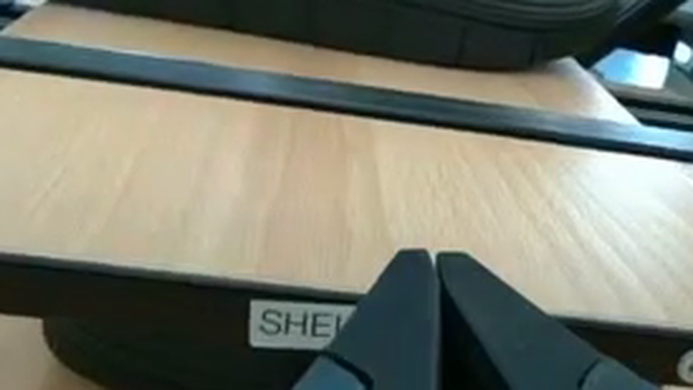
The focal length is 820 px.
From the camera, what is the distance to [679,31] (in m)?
0.95

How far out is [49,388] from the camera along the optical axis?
1.081 ft

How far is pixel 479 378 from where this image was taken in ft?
0.27

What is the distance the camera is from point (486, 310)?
0.09m

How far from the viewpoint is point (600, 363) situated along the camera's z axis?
7.3 cm

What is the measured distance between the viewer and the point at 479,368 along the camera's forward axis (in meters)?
0.08
